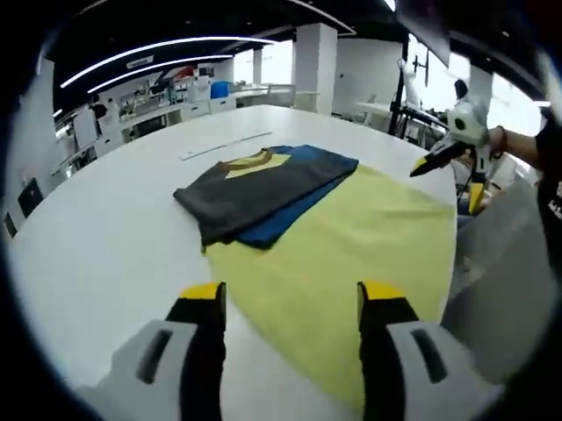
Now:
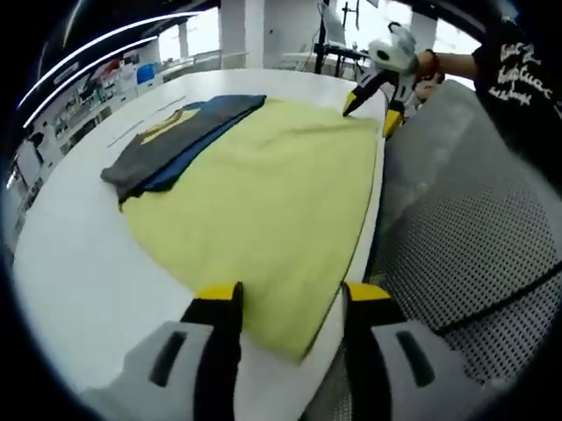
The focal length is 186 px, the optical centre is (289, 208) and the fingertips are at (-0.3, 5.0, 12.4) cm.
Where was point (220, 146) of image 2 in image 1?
[321, 214]
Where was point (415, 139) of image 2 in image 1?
[486, 230]
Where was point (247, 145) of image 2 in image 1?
[346, 221]
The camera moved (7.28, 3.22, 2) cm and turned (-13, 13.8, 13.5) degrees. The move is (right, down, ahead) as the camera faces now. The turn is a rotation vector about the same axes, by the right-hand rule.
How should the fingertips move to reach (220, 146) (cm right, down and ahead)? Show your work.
Match in image 1: (321, 214)
Lens distortion: too large to triangulate
Estimated depth ≈ 23.5 cm
Right of the camera ≈ -9.5 cm
Down from the camera ≈ -8.5 cm
From the fingertips = (right, down, depth) − fingertips = (-9.5, -8.5, 23.5) − (-0.3, 5.0, 12.4) = (-9.2, -13.5, 11.1) cm
If I closed now, would that point be between the fingertips? no
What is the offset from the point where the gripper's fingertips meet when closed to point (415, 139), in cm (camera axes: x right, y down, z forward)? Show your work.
Match in image 1: (486, 230)
Lens distortion: too large to triangulate
Estimated depth ≈ 19.2 cm
Right of the camera ≈ 16.7 cm
Down from the camera ≈ -9.0 cm
From the fingertips = (right, down, depth) − fingertips = (16.7, -9.0, 19.2) − (-0.3, 5.0, 12.4) = (17.0, -14.0, 6.8) cm
If I closed now, would that point be between the fingertips? no
